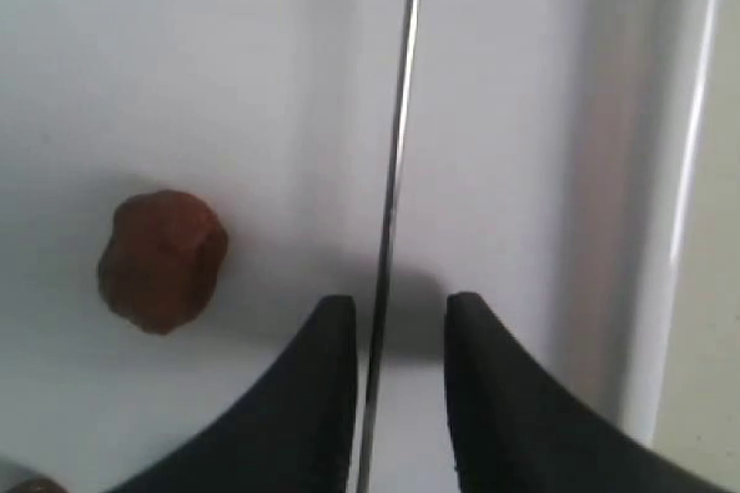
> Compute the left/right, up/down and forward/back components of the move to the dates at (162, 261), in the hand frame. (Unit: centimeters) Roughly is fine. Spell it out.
Left by four centimetres / up by two centimetres / forward by zero centimetres.
